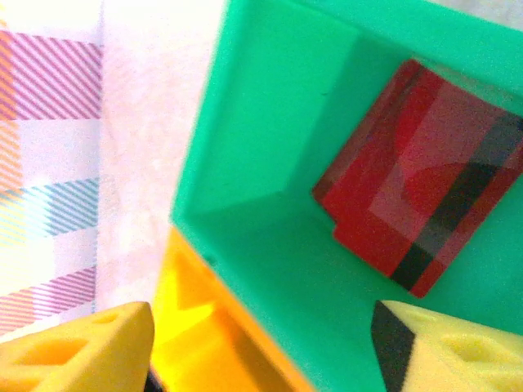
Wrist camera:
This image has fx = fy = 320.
Question: To get to the red card near (425, 188) in this view, which way must the green bin near (245, 147) slide, left or right?
Answer: right

Question: Which vertical direction in the image takes the gripper toward the green bin near (245, 147), down or up?
Answer: up

Question: If we drive the gripper forward 20 centimeters, do the fingertips stop short of the point where they'd be even with the green bin near (245, 147)?
Answer: no

